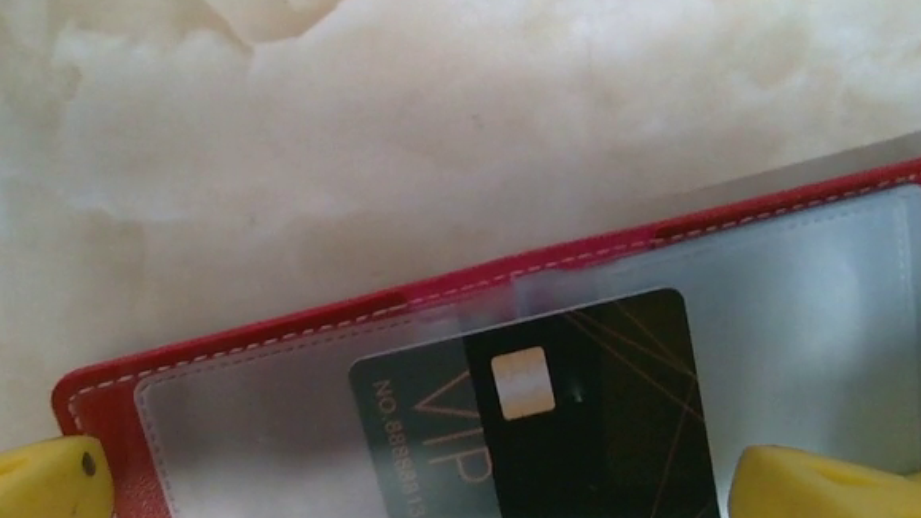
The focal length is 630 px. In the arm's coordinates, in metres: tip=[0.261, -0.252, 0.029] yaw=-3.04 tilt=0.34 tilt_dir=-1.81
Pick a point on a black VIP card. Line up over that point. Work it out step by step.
Black VIP card: at (541, 450)
Where the gripper would land: (414, 446)
Error right in the image ≈ 0.021 m
Error up in the image ≈ -0.001 m
Image right, in the arm's axes = (cos(yaw), sin(yaw)) = (cos(-3.04), sin(-3.04)) = (-0.995, -0.101)
Image up, in the arm's axes = (-sin(yaw), cos(yaw)) = (0.101, -0.995)
Move = error right × image right + error up × image up = 0.021 × (-0.995, -0.101) + (-0.001) × (0.101, -0.995) = (-0.021, -0.001) m
Target = tip + move = (0.261, -0.252) + (-0.021, -0.001) = (0.240, -0.253) m
Distance to move = √((-0.021)² + (-0.001)²) = 0.021 m
Lined up before moving (within 0.02 m)? 0.021 ≥ 0.02, so no
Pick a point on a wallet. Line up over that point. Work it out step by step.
Wallet: at (506, 437)
Where the gripper would land: (414, 446)
Error right in the image ≈ 0.015 m
Error up in the image ≈ 0.001 m
Image right, in the arm's axes = (cos(yaw), sin(yaw)) = (cos(-3.04), sin(-3.04)) = (-0.995, -0.101)
Image up, in the arm's axes = (-sin(yaw), cos(yaw)) = (0.101, -0.995)
Move = error right × image right + error up × image up = 0.015 × (-0.995, -0.101) + 0.001 × (0.101, -0.995) = (-0.015, -0.003) m
Target = tip + move = (0.261, -0.252) + (-0.015, -0.003) = (0.246, -0.255) m
Distance to move = √((-0.015)² + (-0.003)²) = 0.015 m
Lined up before moving (within 0.02 m)? 0.015 < 0.02, so yes
